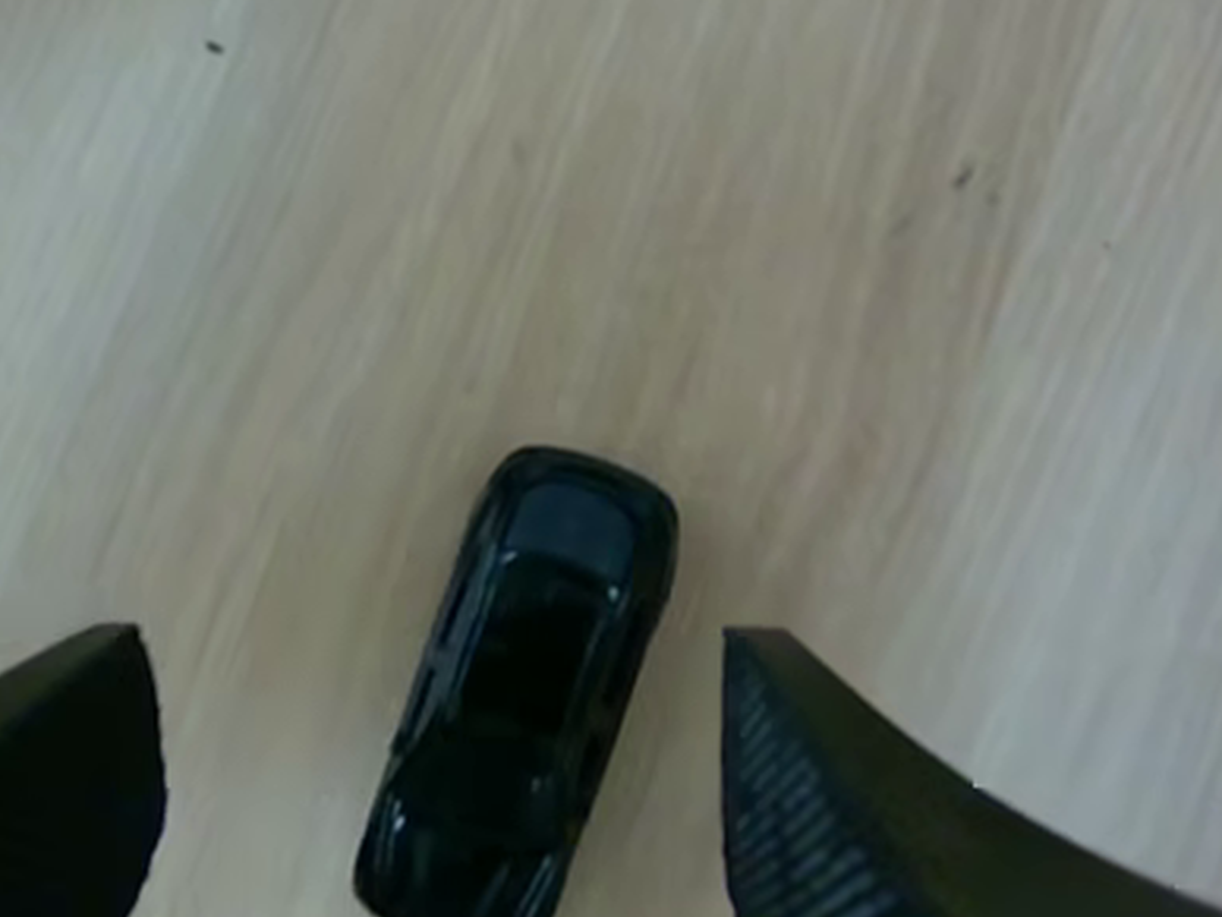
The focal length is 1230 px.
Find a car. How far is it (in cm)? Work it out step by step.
Pixel: (524, 701)
Opposite edges: (419, 668), (614, 739)
Span in the image = √((614 − 419)² + (739 − 668)²) = 208 px
Actual span ≈ 2.7 cm
Depth = focal length × actual span / span in the image = 1230 × 2.7 / 208 = 16.0 cm
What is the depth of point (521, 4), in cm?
18.2
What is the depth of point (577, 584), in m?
0.154
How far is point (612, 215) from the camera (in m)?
0.179
